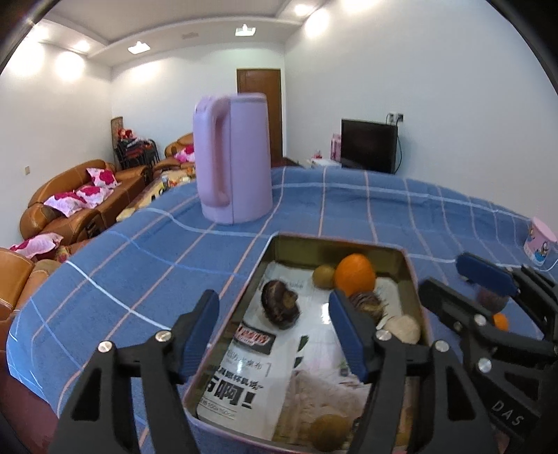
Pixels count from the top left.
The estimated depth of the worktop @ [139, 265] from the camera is 9.5 inches.
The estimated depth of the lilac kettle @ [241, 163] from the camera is 12.3 inches.
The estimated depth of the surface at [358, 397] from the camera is 4.6 inches.
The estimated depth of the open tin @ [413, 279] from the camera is 6.4 inches.
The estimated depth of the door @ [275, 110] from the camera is 146.3 inches.
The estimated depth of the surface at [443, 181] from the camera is 41.9 inches.
